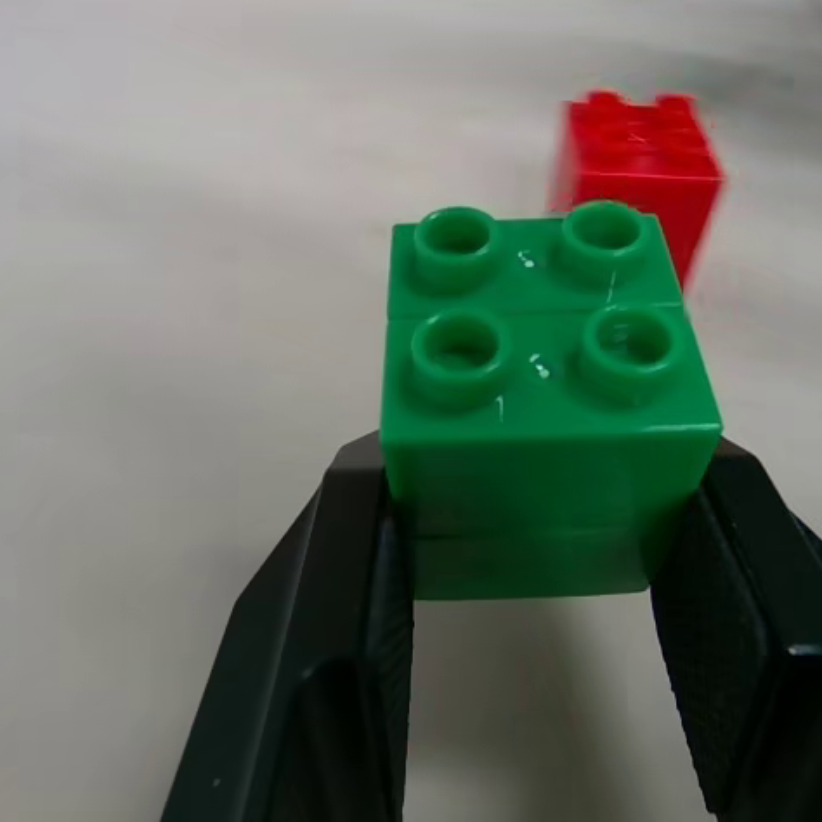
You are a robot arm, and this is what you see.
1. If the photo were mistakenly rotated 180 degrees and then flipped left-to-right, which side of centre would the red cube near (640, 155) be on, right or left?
right
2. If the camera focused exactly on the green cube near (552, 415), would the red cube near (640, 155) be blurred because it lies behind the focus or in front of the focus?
behind the focus
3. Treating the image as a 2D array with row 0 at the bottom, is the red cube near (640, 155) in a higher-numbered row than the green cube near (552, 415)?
yes
